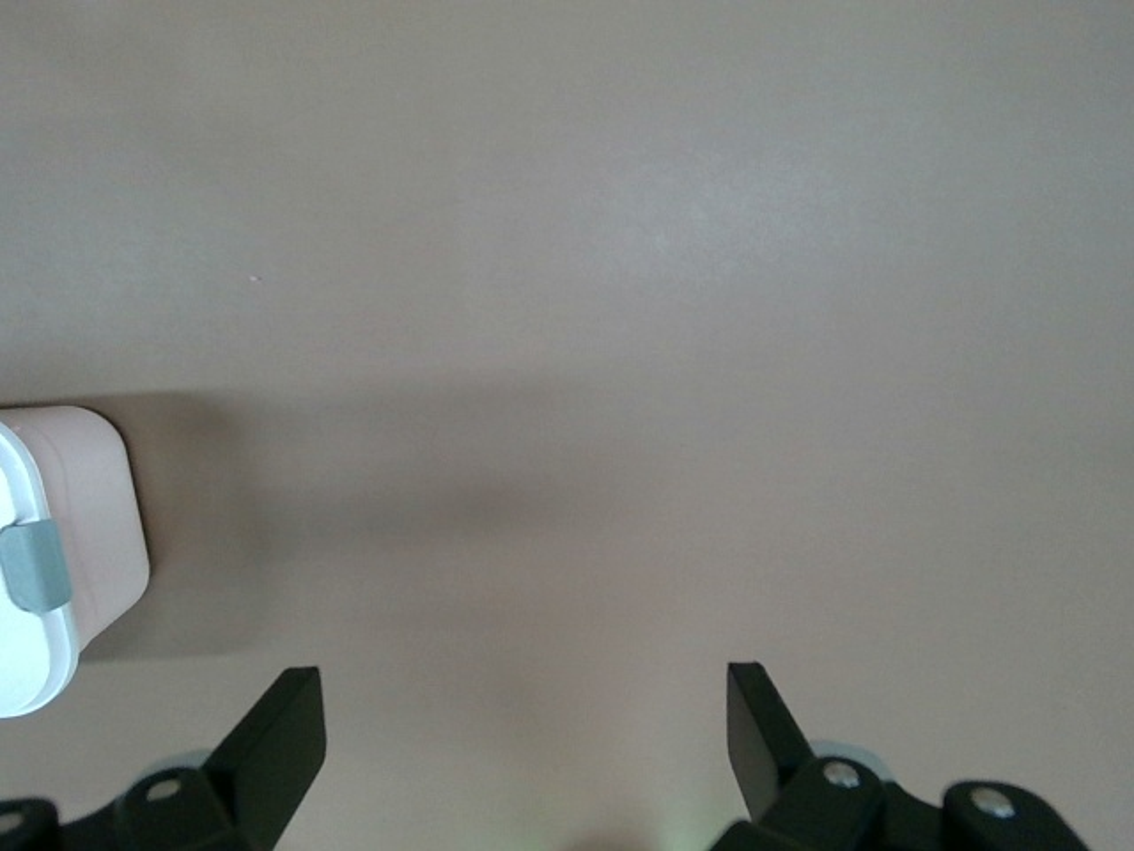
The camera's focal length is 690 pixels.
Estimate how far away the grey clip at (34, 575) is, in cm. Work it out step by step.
Actual size ≈ 6.5 cm
Opposite edges: (24, 524), (43, 613)
Size in the image = √((43 - 24)² + (613 - 524)²) = 91 px
Distance from the camera = focal length × actual size / size in the image = 690 × 6.5 / 91 = 49.3 cm
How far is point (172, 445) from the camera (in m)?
0.613
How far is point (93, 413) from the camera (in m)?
0.596
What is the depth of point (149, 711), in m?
0.672
